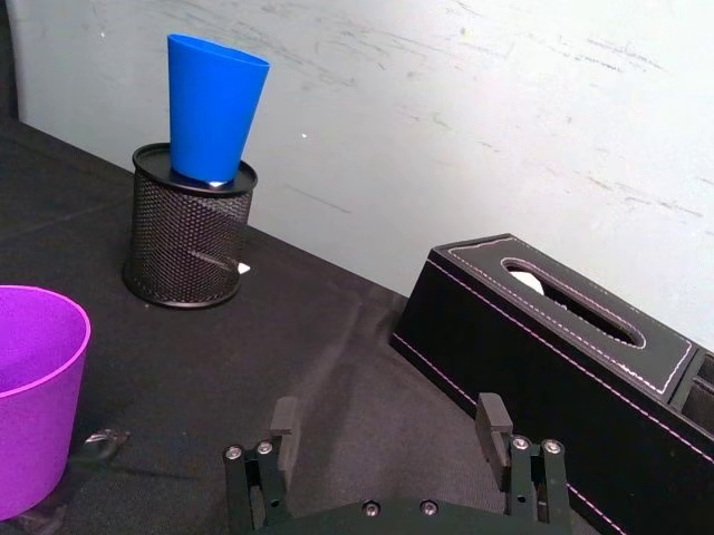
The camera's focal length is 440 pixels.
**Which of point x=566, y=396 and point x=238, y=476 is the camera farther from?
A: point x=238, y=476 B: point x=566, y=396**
B

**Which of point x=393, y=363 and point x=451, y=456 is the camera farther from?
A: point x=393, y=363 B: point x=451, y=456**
A

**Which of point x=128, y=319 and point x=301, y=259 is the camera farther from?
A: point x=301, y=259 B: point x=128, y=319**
A

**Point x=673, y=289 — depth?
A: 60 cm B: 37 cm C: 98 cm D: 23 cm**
A

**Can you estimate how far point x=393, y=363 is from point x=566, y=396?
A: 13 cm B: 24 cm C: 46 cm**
A

